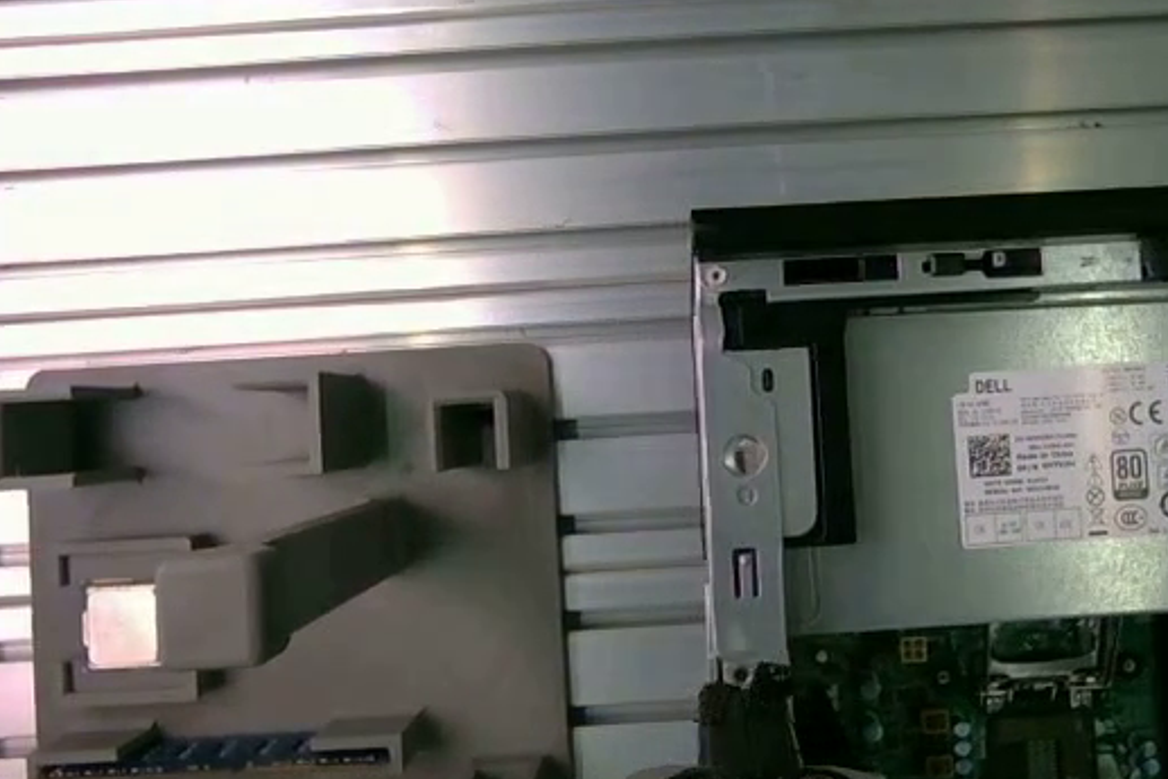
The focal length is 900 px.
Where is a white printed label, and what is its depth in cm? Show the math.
Location: (1090, 450)
Endpoints: (1107, 367), (1118, 536)
Apparent span = sqrt((1118 - 1107)**2 + (536 - 367)**2) = 169 px
True span ~ 4.1 cm
Depth = focal length * true span / apparent span = 900 * 4.1 / 169 = 21.8 cm
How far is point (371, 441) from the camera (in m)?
0.371
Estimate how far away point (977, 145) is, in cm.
37.9
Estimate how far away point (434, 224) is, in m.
0.380
